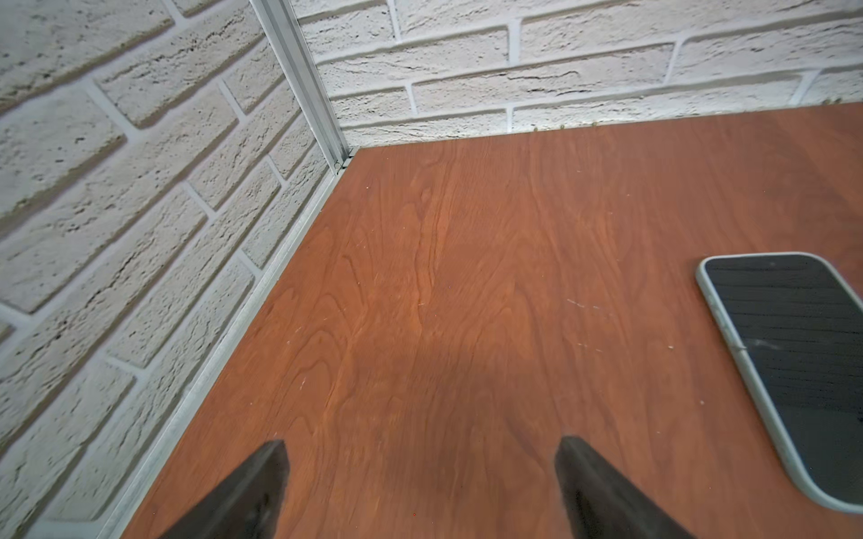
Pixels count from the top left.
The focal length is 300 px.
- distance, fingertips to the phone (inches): 10.6
